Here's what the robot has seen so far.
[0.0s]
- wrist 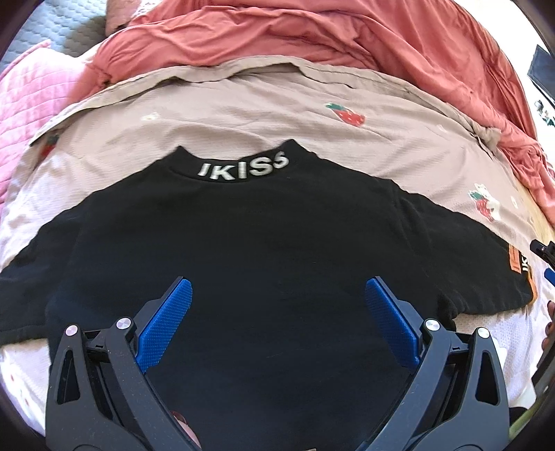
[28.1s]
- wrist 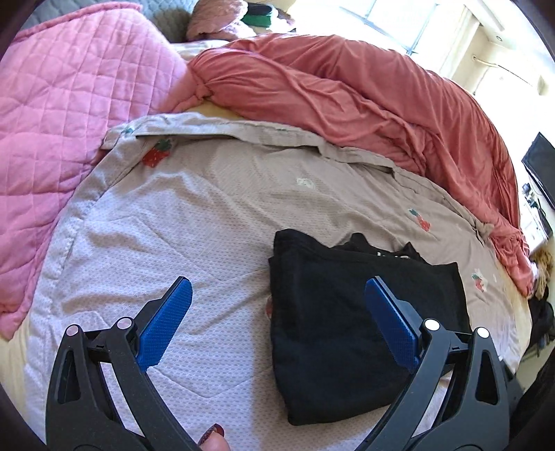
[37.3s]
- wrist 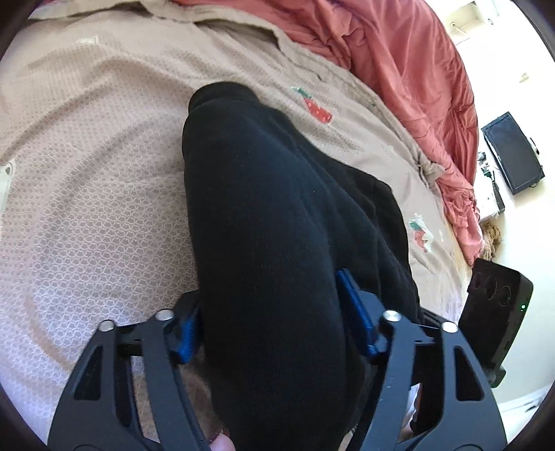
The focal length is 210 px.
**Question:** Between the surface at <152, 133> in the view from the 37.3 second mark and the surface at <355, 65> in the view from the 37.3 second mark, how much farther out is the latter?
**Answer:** About 258 millimetres

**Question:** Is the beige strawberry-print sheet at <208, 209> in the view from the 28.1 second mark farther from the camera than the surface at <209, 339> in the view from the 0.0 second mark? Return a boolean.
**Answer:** True

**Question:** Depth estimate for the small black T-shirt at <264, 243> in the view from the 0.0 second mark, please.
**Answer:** About 177 millimetres

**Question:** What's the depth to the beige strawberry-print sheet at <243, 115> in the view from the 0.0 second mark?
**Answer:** About 266 millimetres

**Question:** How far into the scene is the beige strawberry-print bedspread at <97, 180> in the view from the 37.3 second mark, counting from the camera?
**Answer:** About 95 millimetres

